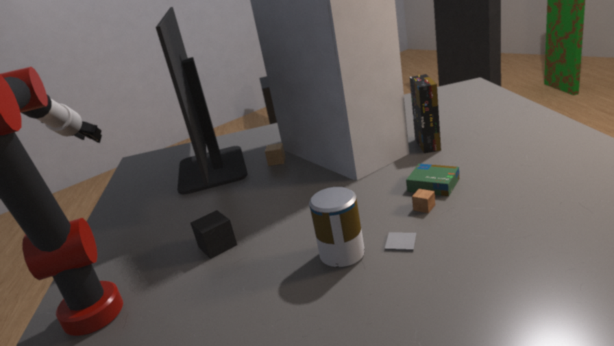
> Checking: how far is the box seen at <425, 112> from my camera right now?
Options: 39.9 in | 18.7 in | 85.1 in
39.9 in
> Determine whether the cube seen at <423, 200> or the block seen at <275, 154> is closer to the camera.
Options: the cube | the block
the cube
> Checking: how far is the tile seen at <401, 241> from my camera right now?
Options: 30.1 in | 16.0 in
30.1 in
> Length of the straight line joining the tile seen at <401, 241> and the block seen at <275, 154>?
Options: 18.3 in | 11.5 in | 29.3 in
18.3 in
